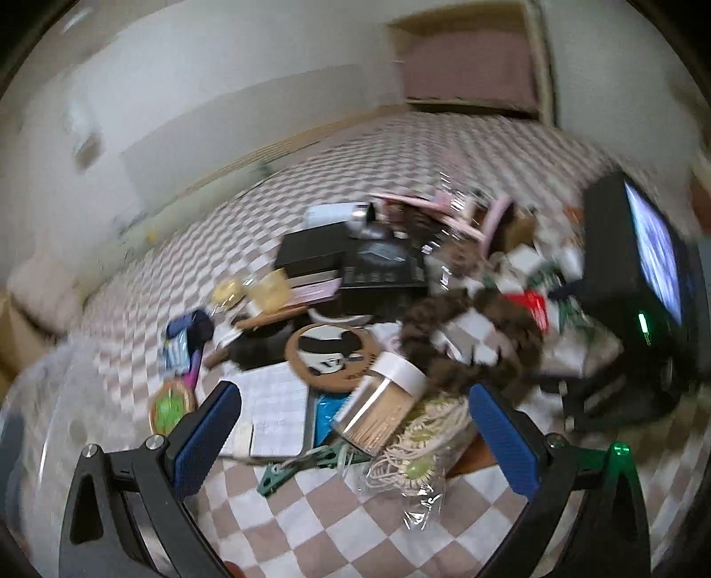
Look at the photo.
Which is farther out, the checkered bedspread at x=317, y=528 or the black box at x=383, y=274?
black box

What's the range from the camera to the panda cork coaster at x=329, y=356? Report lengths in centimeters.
26

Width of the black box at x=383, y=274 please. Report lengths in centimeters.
9

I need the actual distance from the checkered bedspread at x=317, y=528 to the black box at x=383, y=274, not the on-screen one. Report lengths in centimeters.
27

